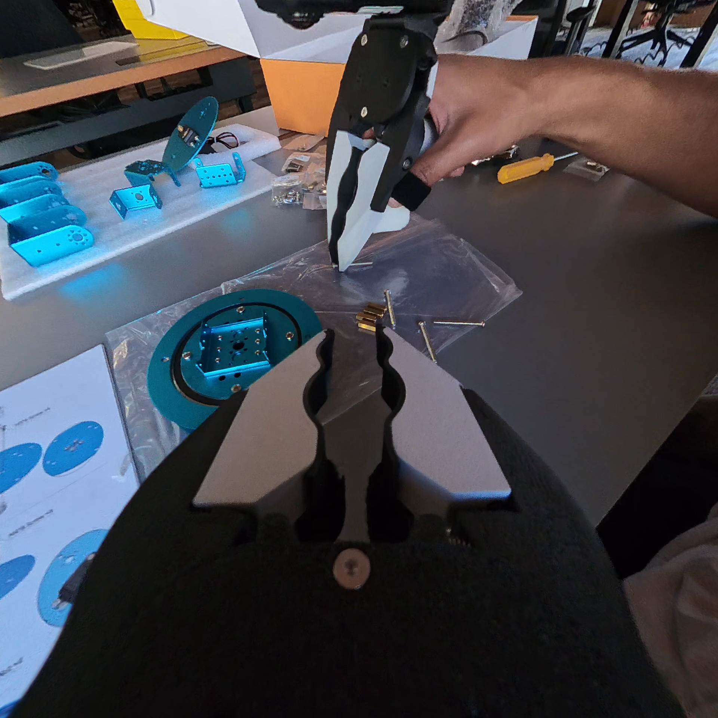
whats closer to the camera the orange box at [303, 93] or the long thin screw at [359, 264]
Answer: The long thin screw
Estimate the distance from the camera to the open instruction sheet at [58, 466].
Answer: About 7.4 in
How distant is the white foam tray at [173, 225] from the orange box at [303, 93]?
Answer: About 11.3 in
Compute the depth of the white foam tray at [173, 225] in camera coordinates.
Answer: About 13.4 in
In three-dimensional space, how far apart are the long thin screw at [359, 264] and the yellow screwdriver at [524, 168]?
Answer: About 9.3 in
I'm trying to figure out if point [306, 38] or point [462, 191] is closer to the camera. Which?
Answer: Point [462, 191]
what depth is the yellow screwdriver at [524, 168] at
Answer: About 13.5 in
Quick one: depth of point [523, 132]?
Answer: About 9.1 in
